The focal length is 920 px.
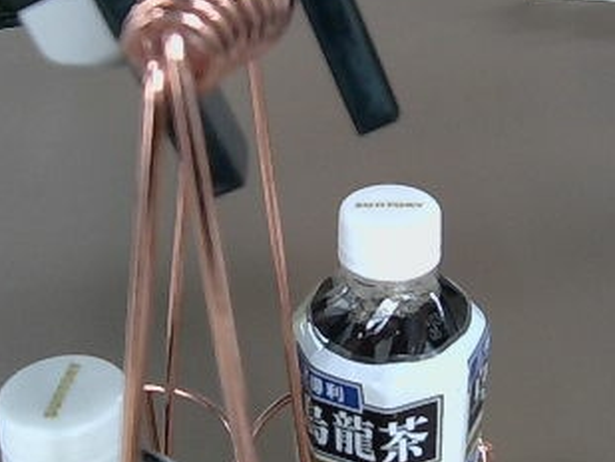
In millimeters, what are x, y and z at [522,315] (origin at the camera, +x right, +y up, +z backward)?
(137, -54, -588)

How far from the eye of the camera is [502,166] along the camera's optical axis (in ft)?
2.55

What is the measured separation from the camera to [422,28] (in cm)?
112.0

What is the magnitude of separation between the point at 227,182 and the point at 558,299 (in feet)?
1.60

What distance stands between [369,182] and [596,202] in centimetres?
18.6

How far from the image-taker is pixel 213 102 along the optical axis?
0.437ft

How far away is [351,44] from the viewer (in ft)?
0.45

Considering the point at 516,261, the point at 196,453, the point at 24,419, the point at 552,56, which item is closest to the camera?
the point at 24,419

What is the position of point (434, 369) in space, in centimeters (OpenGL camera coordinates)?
(3.8, -4.1, -27.0)

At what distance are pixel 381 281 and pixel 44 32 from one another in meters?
0.15

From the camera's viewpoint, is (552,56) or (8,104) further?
(8,104)

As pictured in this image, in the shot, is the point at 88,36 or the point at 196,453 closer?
the point at 88,36

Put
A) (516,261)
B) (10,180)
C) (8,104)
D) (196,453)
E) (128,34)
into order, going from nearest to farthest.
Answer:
(128,34)
(196,453)
(516,261)
(10,180)
(8,104)

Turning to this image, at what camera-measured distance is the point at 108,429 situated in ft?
0.67

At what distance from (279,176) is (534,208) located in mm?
226

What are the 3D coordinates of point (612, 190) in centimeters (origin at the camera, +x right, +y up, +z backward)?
(23.6, 3.1, -71.6)

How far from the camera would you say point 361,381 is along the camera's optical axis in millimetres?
270

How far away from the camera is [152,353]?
1.966 feet

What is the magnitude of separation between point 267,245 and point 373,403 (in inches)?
17.28

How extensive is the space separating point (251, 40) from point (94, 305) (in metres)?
0.56

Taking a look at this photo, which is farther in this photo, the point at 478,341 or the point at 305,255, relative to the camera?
the point at 305,255

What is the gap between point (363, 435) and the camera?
0.28 meters

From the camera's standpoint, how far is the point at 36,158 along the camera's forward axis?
91.3 centimetres
